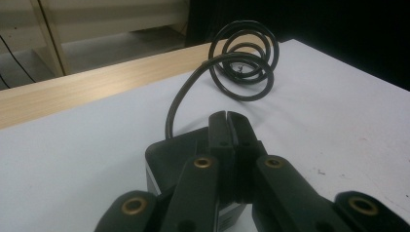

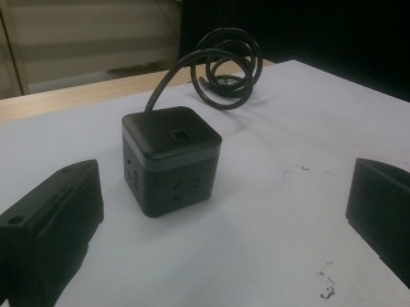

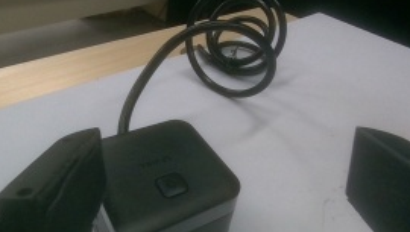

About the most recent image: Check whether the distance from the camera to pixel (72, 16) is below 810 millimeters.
nope
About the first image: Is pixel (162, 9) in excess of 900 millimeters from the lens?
yep
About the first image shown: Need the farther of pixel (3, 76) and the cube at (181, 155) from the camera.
pixel (3, 76)
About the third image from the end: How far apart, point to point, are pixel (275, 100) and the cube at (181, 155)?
205 millimeters
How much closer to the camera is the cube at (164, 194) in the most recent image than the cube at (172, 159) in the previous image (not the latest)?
42 millimeters
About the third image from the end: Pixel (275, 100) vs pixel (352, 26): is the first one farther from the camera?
nope
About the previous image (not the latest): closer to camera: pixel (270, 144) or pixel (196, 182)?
pixel (196, 182)
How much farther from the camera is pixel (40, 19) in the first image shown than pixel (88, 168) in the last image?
987 millimeters
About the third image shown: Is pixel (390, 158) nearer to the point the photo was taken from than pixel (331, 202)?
yep
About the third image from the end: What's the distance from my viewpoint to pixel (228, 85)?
314 millimeters
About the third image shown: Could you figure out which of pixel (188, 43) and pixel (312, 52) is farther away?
pixel (312, 52)
